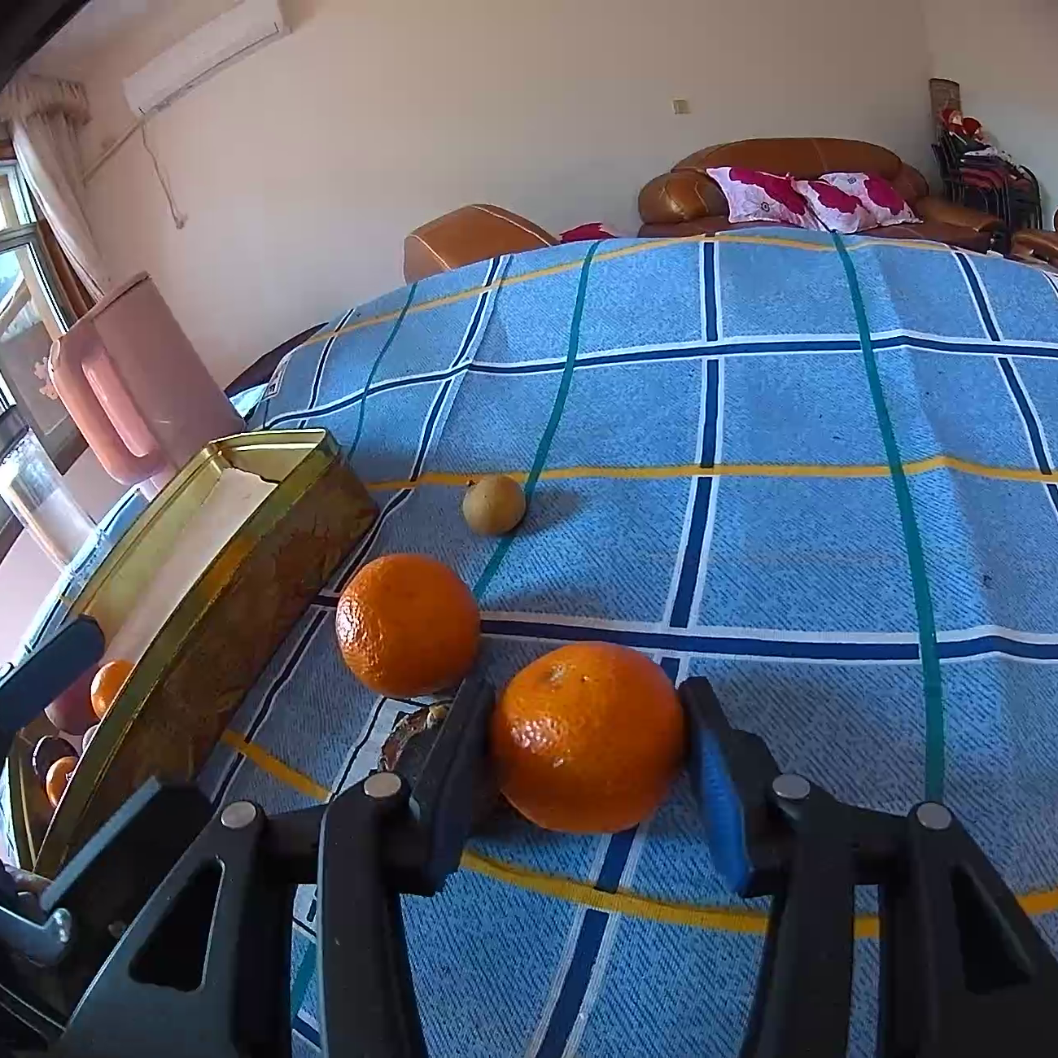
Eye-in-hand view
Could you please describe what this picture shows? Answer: A black gripper holds a citrus fruit above a surface covered with a checked cloth, in a room furnished with a sofa.
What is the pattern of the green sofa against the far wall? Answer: The sofa is plain brown, not green.
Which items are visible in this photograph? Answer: The photograph shows orange citrus fruits, a small tan round fruit, a gold-coloured container, a pink jug-like vessel, a checked cloth, a brown sofa with cushions, a wall-mounted air conditioner and black gripper jaws.
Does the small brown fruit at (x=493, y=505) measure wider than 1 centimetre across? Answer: yes
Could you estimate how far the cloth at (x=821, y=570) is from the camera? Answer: 14.9 centimetres
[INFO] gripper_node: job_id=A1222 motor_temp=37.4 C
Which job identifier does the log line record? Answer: The log line records the job identifier A1222.
